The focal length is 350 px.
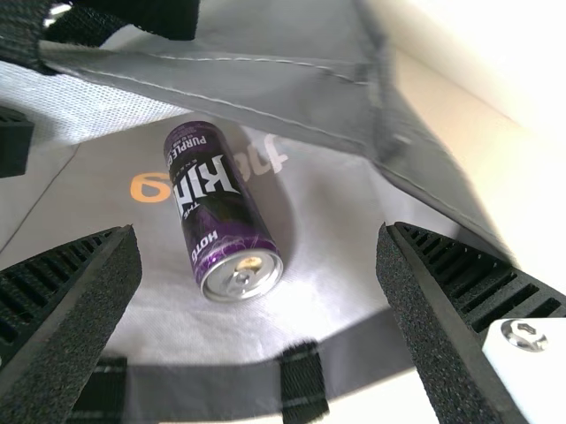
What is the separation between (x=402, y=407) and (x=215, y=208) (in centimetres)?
21.1

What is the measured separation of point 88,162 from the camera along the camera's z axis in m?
0.340

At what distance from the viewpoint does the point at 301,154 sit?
35.2cm

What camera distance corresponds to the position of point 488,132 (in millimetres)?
337

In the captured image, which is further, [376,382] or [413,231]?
[376,382]

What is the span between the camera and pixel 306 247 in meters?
0.312

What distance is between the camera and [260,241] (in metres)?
0.230

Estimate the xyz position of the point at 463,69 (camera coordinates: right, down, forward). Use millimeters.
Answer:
(178, -141, 340)

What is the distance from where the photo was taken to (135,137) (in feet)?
1.157

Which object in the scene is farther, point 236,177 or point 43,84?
point 236,177

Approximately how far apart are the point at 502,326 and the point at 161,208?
0.993ft

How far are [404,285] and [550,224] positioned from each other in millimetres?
283

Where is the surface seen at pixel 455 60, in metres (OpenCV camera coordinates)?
(0.169, -0.149, 0.340)

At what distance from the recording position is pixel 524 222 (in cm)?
30.1

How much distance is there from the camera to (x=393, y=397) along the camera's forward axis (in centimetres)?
27.3

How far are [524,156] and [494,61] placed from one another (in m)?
0.092

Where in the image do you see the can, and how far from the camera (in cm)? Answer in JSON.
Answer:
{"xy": [217, 208], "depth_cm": 24.1}

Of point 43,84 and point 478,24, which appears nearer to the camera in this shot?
point 43,84
